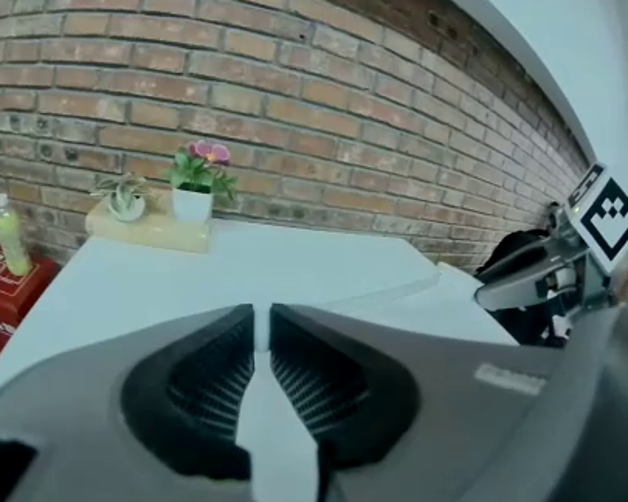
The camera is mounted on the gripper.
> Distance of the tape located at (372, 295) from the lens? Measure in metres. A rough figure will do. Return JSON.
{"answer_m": 0.46}
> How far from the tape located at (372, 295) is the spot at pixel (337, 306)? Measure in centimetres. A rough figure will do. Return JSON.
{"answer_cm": 10}
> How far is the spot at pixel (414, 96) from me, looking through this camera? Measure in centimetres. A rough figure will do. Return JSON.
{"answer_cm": 52}
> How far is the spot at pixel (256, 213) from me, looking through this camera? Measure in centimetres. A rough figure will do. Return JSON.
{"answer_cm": 54}
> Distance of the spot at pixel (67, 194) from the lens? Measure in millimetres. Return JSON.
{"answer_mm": 342}
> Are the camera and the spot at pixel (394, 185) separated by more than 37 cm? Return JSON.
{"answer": true}
